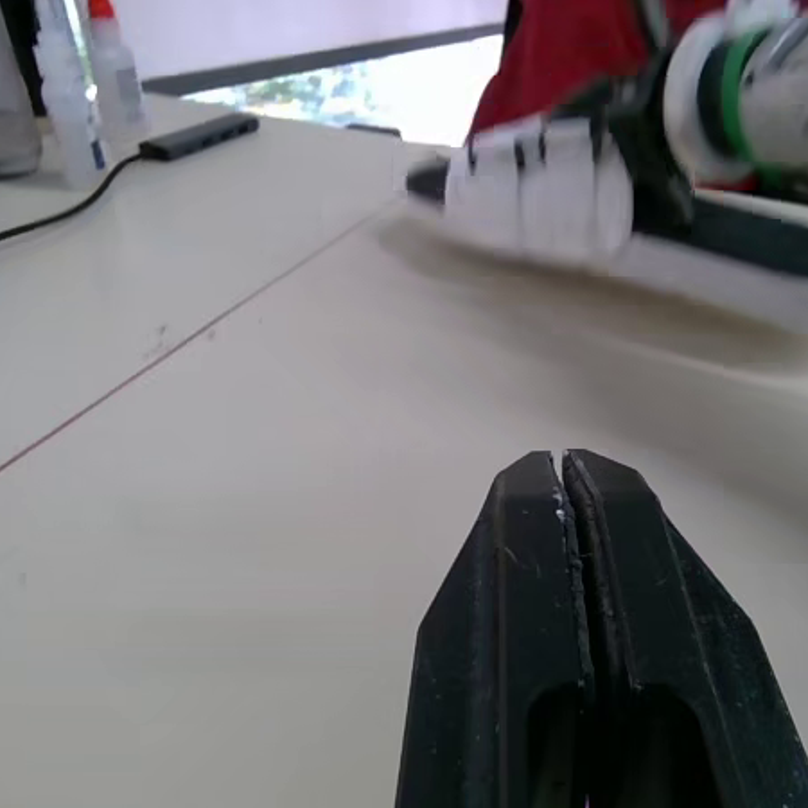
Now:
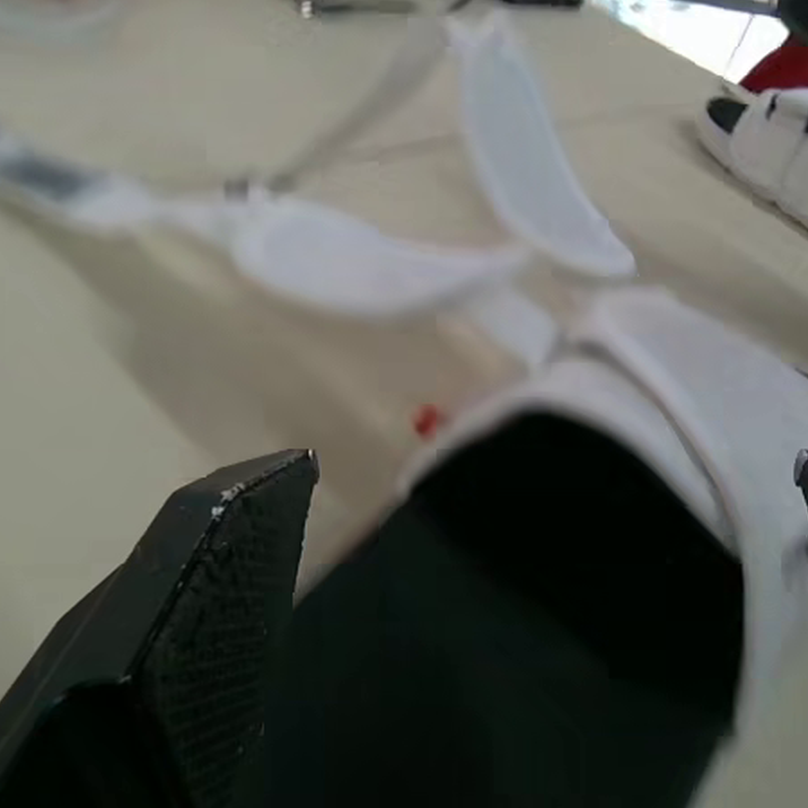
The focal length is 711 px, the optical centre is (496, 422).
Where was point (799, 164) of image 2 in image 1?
[530, 207]
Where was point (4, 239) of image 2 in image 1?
out of view
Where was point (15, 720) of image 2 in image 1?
on the gripper
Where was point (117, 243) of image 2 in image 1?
out of view
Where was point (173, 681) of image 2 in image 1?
on the gripper
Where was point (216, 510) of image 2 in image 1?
on the gripper
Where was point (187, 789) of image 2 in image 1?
on the gripper
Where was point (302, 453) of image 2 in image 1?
on the gripper
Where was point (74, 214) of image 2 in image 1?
out of view
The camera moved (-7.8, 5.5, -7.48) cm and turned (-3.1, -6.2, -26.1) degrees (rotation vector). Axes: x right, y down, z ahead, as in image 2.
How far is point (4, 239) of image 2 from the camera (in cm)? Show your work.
Match in image 1: out of view, so can't triangulate
Depth by eye ~ 20.0 cm
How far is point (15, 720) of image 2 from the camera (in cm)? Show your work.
Match in image 1: it moves with the camera, so can't triangulate
Depth by eye ~ 5.3 cm
